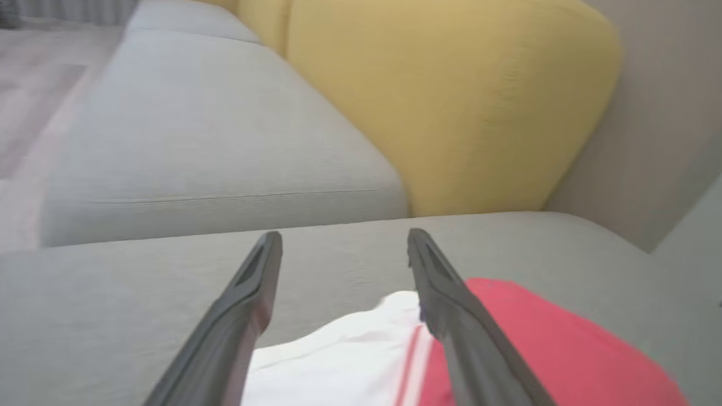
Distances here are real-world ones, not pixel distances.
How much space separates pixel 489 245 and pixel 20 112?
65.54 inches

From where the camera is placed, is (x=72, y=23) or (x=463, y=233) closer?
(x=463, y=233)

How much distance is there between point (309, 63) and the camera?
1113mm

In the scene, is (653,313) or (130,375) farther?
(653,313)

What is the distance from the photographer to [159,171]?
0.412 m

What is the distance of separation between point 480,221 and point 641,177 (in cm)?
37.3

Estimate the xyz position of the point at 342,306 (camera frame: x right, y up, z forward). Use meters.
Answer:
(-0.016, -0.086, 0.263)

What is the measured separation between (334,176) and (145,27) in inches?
46.57

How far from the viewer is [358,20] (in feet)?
2.694

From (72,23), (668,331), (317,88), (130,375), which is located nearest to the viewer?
(130,375)

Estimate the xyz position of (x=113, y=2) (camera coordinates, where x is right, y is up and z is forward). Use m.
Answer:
(-2.087, 1.700, 2.539)

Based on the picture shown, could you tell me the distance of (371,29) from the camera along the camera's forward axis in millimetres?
772

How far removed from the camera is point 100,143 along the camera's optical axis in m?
0.431

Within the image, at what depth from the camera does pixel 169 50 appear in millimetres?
872

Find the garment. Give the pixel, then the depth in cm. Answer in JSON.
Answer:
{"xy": [342, 369], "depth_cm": 20.5}

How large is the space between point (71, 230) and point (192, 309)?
261 mm

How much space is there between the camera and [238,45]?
114.1 centimetres

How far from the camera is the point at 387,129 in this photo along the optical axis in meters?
0.716
